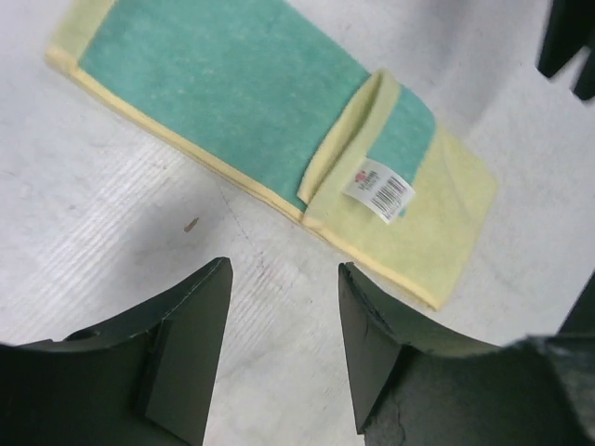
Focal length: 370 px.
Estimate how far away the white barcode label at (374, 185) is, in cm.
26.8
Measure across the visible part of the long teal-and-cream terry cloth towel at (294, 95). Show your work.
Real size ≈ 12.9 cm
Endpoints: (239, 185), (329, 40)
Size in pixels = √((329 − 239)² + (185 − 40)²) = 171 px
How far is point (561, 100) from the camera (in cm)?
35.5
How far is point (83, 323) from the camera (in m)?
0.228
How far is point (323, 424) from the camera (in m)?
0.284
